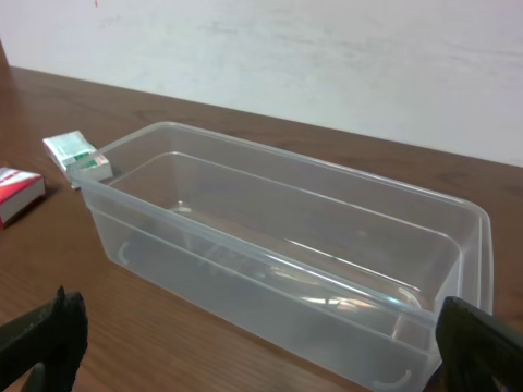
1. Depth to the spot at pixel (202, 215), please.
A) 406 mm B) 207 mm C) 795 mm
A) 406 mm
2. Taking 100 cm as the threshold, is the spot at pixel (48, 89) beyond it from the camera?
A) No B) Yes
A) No
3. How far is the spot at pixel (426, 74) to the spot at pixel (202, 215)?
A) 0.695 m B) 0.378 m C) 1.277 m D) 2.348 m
B) 0.378 m
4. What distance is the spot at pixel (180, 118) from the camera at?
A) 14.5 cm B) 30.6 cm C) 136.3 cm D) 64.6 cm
D) 64.6 cm
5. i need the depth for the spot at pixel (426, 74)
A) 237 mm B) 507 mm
B) 507 mm
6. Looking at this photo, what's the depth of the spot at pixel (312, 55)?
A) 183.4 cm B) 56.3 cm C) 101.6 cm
B) 56.3 cm
